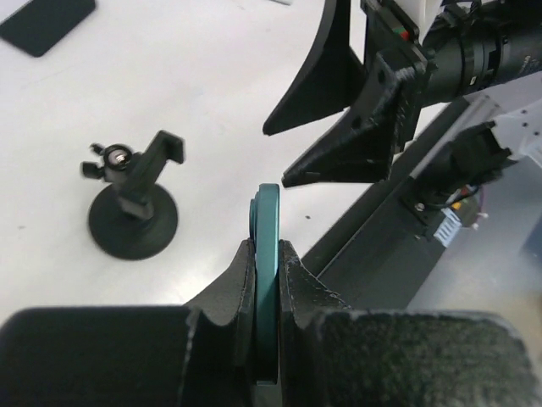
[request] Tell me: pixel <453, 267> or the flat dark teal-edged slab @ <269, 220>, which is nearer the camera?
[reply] flat dark teal-edged slab @ <269, 220>
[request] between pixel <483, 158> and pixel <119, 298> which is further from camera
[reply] pixel <483, 158>
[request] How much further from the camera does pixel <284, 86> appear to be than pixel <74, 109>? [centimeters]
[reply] 12.3
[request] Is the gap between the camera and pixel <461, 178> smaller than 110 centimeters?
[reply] Yes
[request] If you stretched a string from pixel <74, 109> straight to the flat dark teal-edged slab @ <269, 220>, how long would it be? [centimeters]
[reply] 47.8
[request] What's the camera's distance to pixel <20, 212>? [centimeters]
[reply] 40.8
